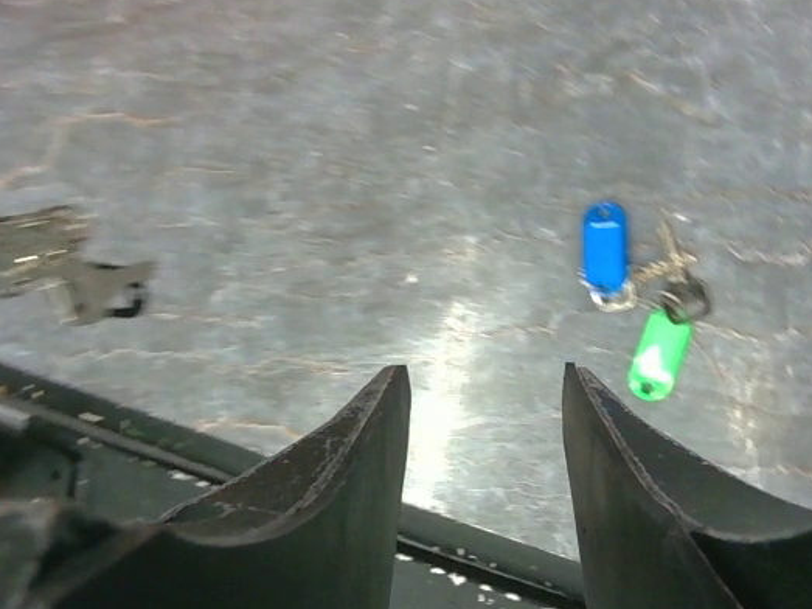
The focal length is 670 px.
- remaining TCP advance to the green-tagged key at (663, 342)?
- ~116 mm
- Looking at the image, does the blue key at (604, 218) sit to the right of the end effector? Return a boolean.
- true
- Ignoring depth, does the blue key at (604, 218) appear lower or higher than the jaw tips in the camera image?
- higher
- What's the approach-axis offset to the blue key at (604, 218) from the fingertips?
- ~172 mm
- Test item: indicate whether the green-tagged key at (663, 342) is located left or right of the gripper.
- right
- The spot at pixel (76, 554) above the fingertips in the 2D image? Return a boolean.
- false
